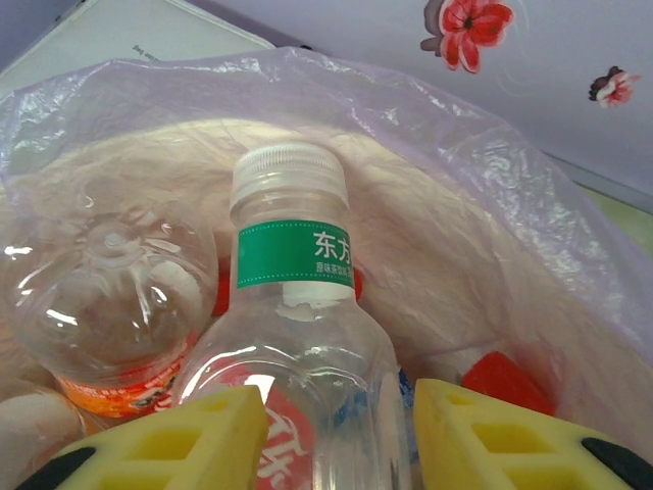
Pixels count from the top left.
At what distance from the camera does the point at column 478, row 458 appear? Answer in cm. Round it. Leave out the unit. 6
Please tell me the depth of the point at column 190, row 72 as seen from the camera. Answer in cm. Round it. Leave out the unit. 13
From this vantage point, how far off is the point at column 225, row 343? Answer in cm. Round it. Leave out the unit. 11
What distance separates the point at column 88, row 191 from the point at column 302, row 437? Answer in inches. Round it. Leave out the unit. 4
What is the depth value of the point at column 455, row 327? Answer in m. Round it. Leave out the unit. 0.16
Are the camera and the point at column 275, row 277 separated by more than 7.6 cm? Yes.
